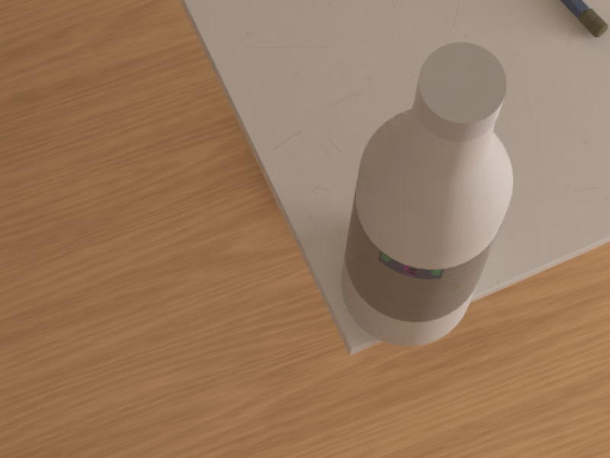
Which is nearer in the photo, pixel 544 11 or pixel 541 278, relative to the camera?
pixel 544 11

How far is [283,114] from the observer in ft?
2.892

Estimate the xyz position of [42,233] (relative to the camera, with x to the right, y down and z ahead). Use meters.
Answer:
(-0.140, 0.003, 0.998)

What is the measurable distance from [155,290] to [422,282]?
268 mm

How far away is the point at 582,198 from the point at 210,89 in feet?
0.809

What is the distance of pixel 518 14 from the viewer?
0.902m

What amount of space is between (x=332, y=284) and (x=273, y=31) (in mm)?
129

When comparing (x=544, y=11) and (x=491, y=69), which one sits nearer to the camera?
(x=491, y=69)

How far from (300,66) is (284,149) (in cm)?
4.3

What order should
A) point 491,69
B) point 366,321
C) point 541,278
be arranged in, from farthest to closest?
point 541,278 → point 366,321 → point 491,69

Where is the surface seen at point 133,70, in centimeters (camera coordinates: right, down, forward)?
(-9.4, -8.7, 103.0)

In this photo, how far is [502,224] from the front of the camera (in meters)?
0.867

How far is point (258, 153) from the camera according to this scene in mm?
875

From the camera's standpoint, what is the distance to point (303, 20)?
35.33 inches

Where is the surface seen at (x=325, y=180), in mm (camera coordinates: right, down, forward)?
(9, -22, 872)

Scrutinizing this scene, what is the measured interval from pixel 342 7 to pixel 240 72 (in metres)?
0.060

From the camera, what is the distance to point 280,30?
895 millimetres

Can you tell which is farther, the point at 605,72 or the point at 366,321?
the point at 605,72

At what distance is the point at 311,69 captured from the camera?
889 millimetres

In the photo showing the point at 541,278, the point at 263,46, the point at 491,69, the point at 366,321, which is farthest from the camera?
the point at 541,278

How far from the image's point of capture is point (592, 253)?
1005 mm

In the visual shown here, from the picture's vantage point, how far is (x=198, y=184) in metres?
1.010

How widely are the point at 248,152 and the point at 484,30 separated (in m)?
0.175
